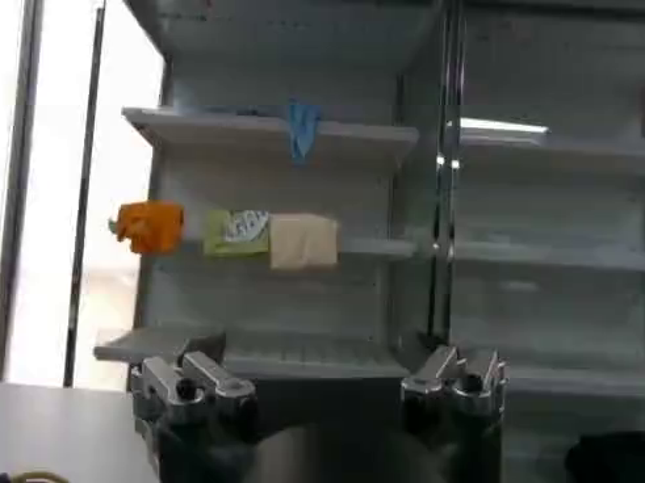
The spot at pixel column 323, row 155 appears at a camera distance of 1.51m.
Going straight from the spot at pixel column 70, row 131 to the spot at pixel column 355, row 358 covers 1.54m.
Of the spot at pixel column 595, row 95 and the spot at pixel column 355, row 358, the one in front from the camera's view is the spot at pixel column 355, row 358.
Of the spot at pixel column 540, row 104 and the spot at pixel column 70, row 131, the one nearer the lens is the spot at pixel column 540, row 104.
The spot at pixel column 514, row 106 sits 1.56m from the camera.
The picture puts the spot at pixel column 477, row 324 at a depth of 1.60m.
distance from the spot at pixel column 540, row 104 to the spot at pixel column 477, row 324 is roughly 0.82m
